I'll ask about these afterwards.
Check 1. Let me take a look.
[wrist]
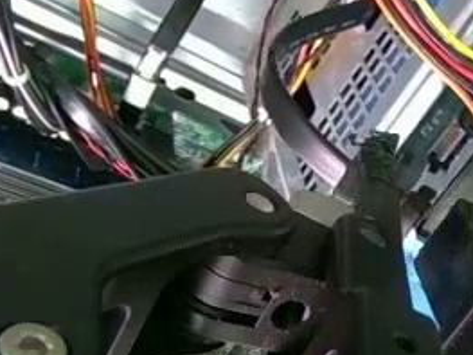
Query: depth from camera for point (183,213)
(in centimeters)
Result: 10.0 cm
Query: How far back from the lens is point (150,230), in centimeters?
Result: 9.4 cm
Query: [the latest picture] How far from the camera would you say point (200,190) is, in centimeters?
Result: 10.8 cm
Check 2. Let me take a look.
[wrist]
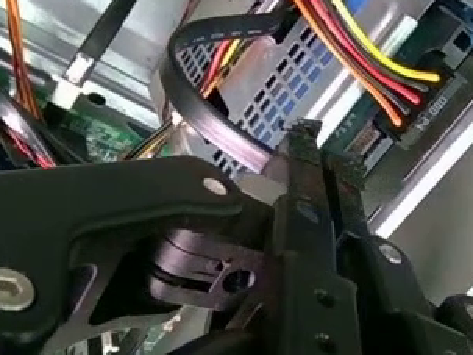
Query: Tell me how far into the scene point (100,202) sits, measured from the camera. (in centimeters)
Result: 9.2 cm
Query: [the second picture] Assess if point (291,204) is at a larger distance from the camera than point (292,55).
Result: nope
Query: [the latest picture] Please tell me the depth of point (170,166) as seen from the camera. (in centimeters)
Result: 10.9 cm
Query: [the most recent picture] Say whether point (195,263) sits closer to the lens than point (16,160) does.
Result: yep
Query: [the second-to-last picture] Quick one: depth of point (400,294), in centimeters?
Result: 10.4 cm
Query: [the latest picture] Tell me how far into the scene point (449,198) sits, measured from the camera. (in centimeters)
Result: 25.8 cm
